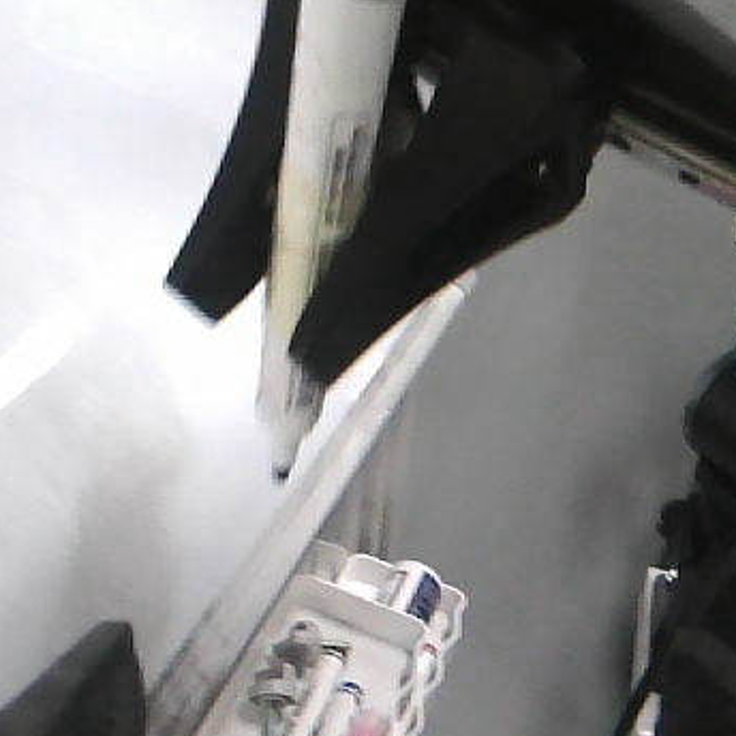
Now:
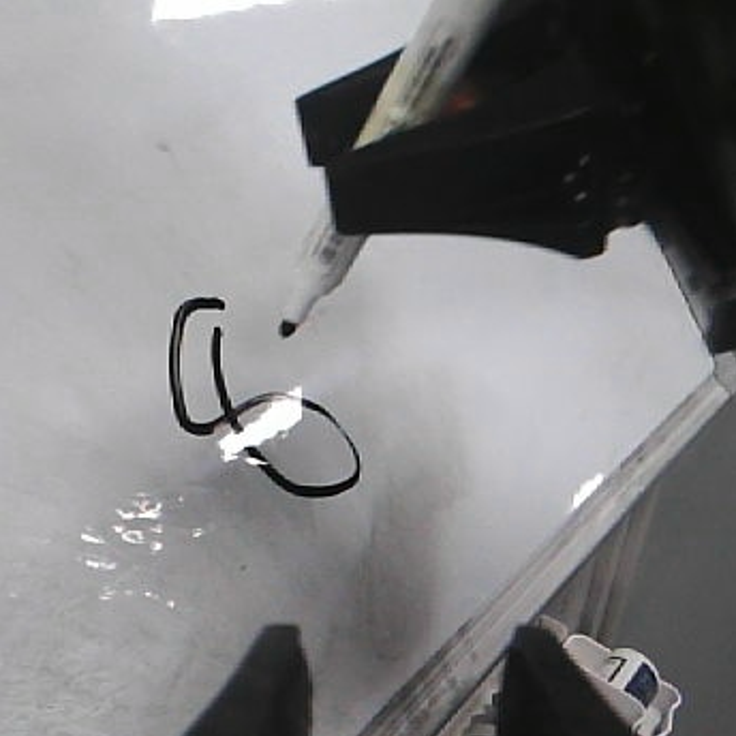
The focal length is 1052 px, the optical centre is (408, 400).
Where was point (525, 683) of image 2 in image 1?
on the gripper
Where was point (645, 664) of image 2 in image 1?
[426, 573]
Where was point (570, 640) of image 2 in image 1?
[350, 563]
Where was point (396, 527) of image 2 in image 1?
[112, 519]
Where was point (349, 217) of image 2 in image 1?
moved
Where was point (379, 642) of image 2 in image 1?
hidden
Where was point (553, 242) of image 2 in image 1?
moved
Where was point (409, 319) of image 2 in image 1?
[91, 278]
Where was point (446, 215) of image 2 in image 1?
moved
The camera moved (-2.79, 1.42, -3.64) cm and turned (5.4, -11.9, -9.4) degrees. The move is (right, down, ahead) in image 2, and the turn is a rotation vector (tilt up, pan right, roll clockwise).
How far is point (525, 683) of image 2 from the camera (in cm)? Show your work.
Same point in image 1: it moves with the camera, so can't triangulate
Depth by eye: about 10.0 cm
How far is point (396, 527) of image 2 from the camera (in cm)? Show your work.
Same point in image 1: (112, 519)
Lens distortion: small
Without the rotation = (112, 519) rotated by (-5.4, 11.9, 9.4) degrees = (312, 583)
Disparity in x = 312 - 396 = -84 px
Pixels from centre = 312 - 408 = -96 px
Depth = (focal length * move right - pixels from centre * move ahead) / disparity = (1052 * (-2.79) - (-96) * (-3.64)) / (-84) = (-2935.08 - 349.44) / (-84) = -3284.52 / (-84) = 39.1 cm
